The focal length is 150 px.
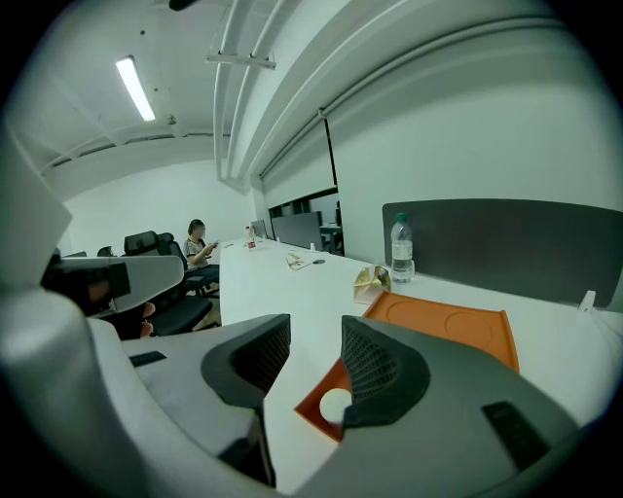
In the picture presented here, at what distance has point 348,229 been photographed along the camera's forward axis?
1.057 metres

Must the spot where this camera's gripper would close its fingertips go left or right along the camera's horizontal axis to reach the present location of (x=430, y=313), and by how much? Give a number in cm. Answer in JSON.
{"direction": "right", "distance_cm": 22.3}

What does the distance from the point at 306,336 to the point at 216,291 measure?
228.2cm

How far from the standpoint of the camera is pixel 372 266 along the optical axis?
1.424 feet

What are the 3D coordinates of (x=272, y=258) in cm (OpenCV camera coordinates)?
(-28.9, 8.6, 101.6)

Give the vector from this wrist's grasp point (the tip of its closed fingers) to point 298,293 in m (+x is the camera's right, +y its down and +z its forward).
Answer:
(-0.047, 0.117, 0.412)

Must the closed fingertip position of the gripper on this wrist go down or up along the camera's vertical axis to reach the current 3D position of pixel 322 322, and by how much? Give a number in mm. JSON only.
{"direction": "down", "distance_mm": 145}

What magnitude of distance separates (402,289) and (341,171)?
0.860 meters

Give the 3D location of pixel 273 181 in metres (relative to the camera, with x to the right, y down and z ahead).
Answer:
(-0.585, -0.943, 2.019)

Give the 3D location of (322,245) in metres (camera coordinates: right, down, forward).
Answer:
(0.058, -0.003, 0.912)

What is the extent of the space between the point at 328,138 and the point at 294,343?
1.241m

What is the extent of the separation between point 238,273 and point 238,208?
8.472 ft

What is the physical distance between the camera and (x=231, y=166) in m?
2.186

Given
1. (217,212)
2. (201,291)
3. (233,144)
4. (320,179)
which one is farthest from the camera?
(217,212)

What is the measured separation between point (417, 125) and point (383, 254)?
2.361 ft

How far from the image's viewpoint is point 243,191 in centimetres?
294.4

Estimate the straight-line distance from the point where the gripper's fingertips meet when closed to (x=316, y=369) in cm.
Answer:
21.8

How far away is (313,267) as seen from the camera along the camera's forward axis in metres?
0.729

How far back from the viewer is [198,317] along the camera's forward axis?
3.116 feet

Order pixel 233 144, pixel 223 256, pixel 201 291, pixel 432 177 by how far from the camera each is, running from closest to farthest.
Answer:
pixel 432 177 → pixel 223 256 → pixel 233 144 → pixel 201 291

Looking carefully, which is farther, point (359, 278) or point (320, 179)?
point (320, 179)

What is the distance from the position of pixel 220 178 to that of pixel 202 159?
63.1 centimetres

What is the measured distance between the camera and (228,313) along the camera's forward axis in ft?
1.422

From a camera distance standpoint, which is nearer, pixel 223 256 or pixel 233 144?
pixel 223 256

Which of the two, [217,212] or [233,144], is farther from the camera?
[217,212]

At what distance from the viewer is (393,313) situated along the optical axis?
24.7 cm

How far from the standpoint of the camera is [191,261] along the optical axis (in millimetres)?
1608
